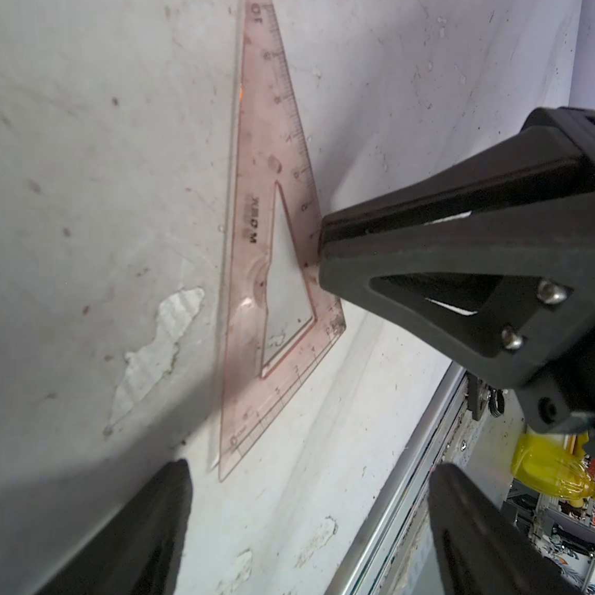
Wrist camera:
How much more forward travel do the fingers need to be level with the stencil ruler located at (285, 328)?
3.7 cm
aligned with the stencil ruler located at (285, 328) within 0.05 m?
yes
